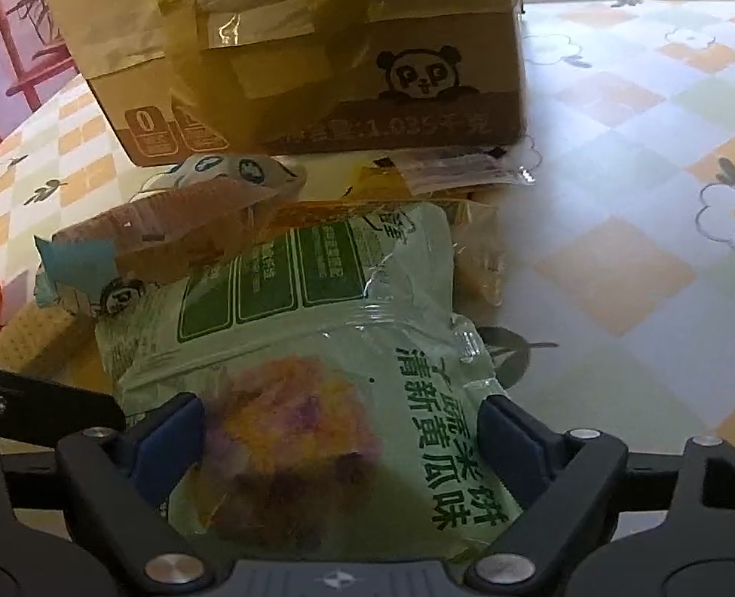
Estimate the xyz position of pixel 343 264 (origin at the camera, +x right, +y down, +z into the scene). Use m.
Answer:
(-0.007, -0.009, 0.153)

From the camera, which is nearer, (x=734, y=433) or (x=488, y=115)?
(x=734, y=433)

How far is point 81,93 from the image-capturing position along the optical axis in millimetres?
592

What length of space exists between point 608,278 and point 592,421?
7.0 cm

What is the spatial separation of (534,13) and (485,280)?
1.070 ft

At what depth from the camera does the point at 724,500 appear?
0.075 meters

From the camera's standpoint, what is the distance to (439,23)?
0.259m

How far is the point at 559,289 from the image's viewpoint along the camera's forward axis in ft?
0.762

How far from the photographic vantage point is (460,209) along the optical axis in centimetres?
24.3

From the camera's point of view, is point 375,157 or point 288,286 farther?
point 375,157

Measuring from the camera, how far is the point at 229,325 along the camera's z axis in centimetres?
14.8

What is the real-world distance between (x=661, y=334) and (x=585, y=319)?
0.033 metres

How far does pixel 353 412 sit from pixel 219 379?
0.122ft

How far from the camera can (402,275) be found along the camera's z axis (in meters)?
0.153

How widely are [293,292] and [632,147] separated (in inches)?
9.00

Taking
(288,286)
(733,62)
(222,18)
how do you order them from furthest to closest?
1. (733,62)
2. (222,18)
3. (288,286)

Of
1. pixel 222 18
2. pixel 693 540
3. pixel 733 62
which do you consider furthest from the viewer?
pixel 733 62

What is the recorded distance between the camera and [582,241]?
0.808 ft

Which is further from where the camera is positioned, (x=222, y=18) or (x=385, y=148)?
(x=385, y=148)

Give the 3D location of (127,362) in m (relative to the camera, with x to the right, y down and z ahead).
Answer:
(-0.072, 0.020, 0.158)

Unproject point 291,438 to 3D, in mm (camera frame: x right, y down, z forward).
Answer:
(-17, 31, 122)

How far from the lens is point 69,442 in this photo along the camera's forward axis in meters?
0.085

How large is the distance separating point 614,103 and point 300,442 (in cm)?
29.8
